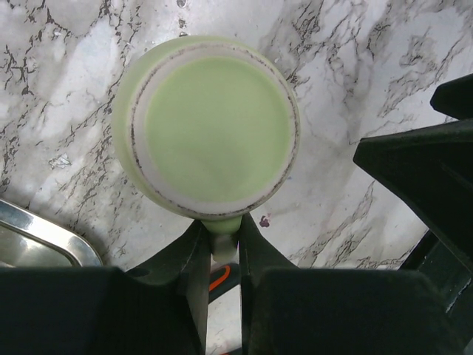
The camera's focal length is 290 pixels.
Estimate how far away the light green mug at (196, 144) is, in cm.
9.1
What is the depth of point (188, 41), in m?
0.088
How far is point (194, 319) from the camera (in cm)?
8.0
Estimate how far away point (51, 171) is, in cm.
17.5
